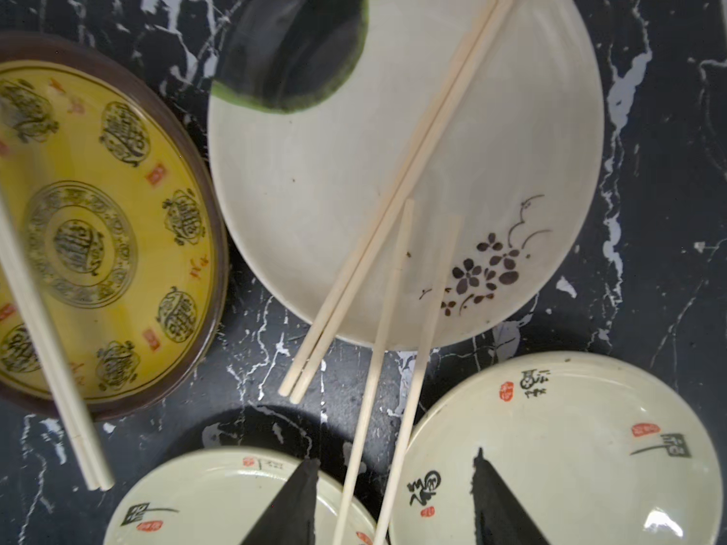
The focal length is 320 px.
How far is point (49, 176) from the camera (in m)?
0.144
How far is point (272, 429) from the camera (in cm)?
16.8
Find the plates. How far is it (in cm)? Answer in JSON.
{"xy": [572, 475], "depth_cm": 16.3}
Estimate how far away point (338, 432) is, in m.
0.166
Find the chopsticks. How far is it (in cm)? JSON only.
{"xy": [395, 200], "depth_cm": 14.1}
